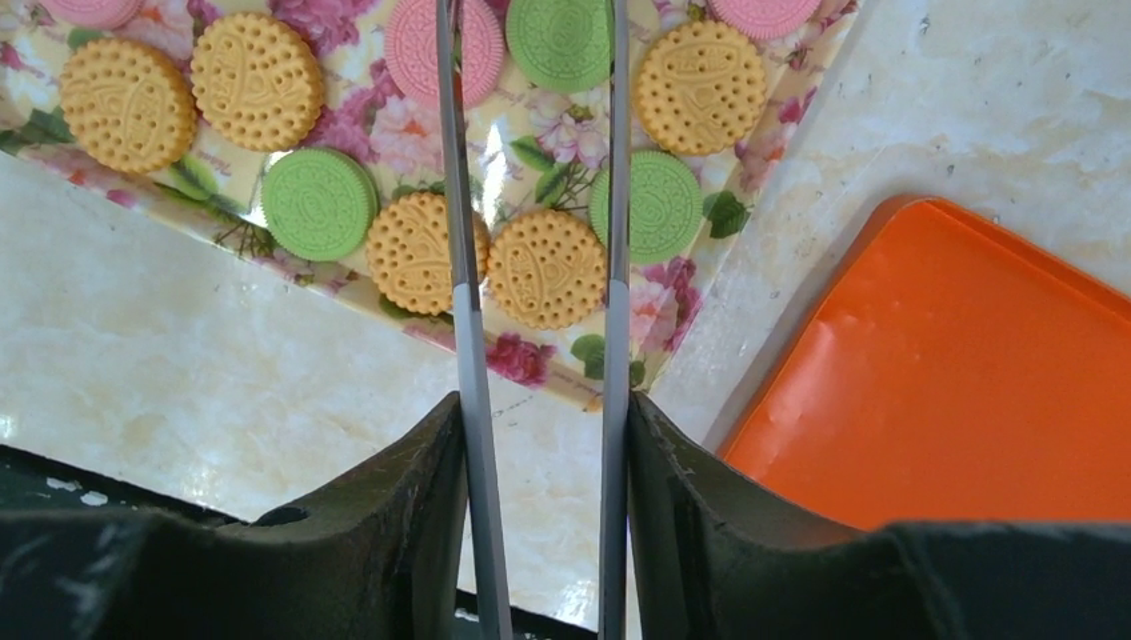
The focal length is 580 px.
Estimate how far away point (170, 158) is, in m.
0.222
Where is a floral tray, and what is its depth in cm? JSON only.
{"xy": [535, 127], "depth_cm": 22.5}
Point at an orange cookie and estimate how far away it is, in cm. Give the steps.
Location: (127, 99)
Edges: (128, 40), (128, 172)
Apparent span = 172 - 40 = 132 px
Physical span: about 4.8 cm
Depth = focal length * physical span / apparent span = 580 * 4.8 / 132 = 21.1 cm
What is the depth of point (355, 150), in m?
0.228
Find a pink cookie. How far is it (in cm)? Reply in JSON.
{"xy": [410, 32], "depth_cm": 21.3}
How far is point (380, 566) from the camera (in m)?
0.063
